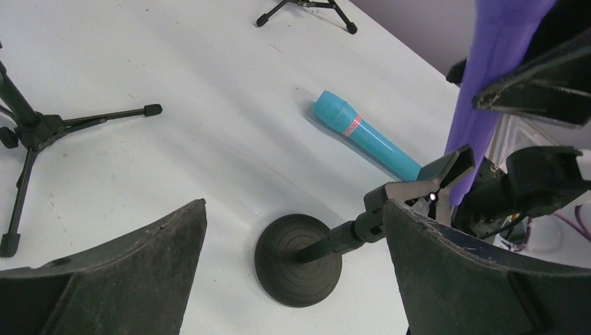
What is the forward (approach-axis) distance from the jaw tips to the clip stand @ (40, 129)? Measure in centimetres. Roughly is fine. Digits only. 14
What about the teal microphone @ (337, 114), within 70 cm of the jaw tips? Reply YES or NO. YES
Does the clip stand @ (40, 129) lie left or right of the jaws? left
